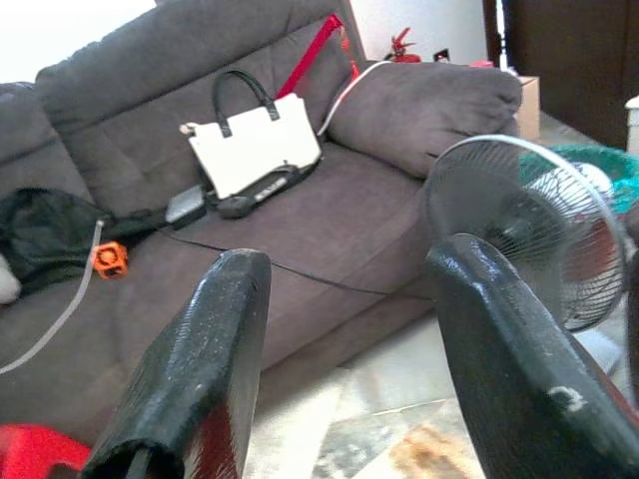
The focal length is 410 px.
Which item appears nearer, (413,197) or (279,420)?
(413,197)

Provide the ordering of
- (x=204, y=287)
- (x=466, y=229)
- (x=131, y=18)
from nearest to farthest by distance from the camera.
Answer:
1. (x=204, y=287)
2. (x=466, y=229)
3. (x=131, y=18)

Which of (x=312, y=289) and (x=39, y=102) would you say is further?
(x=39, y=102)

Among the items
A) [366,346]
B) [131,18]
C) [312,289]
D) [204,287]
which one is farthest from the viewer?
[131,18]

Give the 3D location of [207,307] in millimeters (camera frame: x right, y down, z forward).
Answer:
(-19, 12, 68)

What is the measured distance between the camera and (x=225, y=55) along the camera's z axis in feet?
3.58

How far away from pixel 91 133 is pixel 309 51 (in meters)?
0.60

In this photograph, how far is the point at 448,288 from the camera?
88 mm

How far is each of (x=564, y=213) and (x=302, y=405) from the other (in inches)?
28.18

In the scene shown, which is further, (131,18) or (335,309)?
(131,18)

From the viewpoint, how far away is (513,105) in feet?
2.55

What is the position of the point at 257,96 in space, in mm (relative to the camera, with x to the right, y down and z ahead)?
(-167, -372, 1063)

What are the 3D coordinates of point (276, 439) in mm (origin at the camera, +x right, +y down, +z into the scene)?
(-102, 457, 921)

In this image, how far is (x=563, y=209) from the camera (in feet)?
1.73

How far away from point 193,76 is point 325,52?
0.36 m

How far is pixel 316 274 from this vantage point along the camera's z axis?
772 millimetres

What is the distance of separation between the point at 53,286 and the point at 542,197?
1.01 metres

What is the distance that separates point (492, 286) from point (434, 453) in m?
0.85

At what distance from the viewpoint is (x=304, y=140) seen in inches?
39.32

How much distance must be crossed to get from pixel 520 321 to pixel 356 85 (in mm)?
1105

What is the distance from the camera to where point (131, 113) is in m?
1.06

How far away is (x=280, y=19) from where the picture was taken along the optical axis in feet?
3.63

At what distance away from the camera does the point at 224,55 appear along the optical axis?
109.0cm
